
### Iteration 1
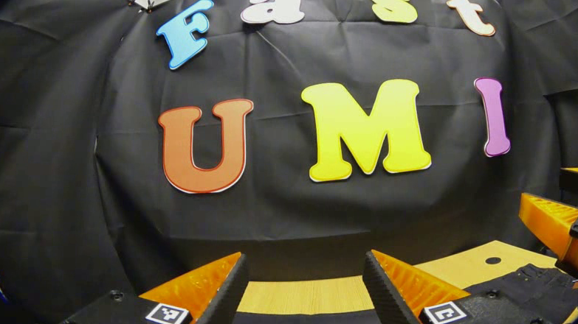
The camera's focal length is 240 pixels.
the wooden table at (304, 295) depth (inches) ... 19.0
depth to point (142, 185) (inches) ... 24.7

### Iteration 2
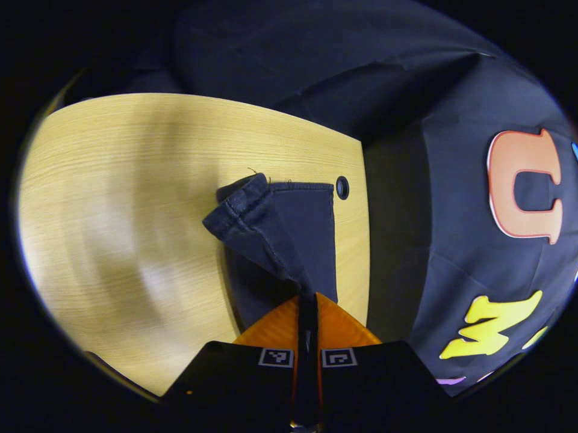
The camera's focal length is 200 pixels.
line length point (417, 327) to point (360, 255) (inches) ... 13.1
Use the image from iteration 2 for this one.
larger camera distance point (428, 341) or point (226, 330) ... point (428, 341)
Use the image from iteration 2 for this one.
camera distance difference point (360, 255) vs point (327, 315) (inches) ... 13.6

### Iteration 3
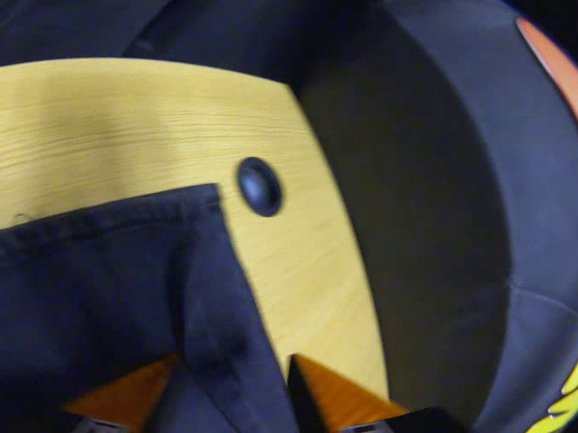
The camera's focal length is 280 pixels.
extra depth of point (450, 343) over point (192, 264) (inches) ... 4.7
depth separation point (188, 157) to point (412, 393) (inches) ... 5.6
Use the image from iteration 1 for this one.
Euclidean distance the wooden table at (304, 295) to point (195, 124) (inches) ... 23.5

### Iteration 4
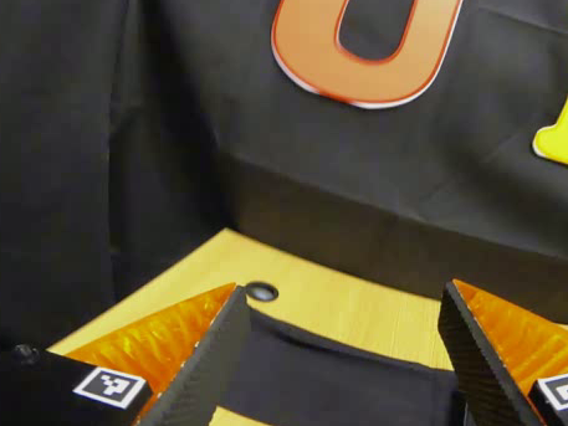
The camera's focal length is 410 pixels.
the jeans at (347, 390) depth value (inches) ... 16.7
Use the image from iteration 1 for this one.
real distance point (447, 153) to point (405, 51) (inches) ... 15.1
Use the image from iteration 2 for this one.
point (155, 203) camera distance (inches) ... 5.6
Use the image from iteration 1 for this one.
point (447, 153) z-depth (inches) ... 22.1
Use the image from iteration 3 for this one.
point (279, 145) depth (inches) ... 10.6
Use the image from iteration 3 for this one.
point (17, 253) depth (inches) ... 2.8
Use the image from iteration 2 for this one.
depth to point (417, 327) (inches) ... 15.0
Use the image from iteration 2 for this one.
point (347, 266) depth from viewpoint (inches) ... 15.5
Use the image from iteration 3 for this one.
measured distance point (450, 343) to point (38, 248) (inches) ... 15.7
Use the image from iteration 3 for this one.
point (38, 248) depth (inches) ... 3.2
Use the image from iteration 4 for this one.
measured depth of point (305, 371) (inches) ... 17.6
